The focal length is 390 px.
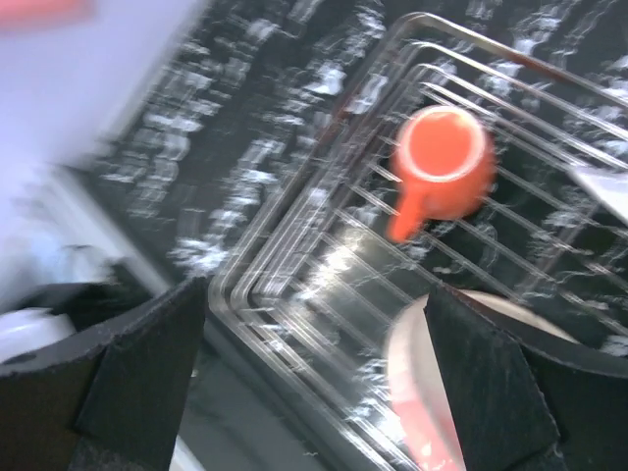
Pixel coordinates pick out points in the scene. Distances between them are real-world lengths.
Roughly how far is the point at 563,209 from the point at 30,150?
69.2 cm

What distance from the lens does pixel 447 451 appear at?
0.193 metres

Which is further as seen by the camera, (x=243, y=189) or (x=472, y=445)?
(x=243, y=189)

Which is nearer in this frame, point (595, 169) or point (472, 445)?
point (472, 445)

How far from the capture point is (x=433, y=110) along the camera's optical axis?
0.927 ft

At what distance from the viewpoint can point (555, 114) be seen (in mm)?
374

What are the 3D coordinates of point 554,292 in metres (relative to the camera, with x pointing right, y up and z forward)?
(0.222, -0.050, 0.356)

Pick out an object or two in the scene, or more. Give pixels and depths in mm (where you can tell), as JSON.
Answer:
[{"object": "orange mug", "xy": [442, 162], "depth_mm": 279}, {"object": "wires", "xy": [293, 285]}]

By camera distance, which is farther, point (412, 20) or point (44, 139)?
point (44, 139)

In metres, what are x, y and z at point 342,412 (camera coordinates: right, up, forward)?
(0.027, -0.184, 0.408)

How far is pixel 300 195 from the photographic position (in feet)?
1.483

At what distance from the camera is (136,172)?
0.539m

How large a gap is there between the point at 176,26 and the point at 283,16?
0.169 meters

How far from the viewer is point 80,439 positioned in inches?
2.84

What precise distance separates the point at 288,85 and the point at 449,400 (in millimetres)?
434

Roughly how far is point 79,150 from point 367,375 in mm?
552

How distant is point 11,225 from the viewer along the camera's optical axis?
60.8cm

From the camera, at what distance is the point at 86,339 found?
0.089 meters
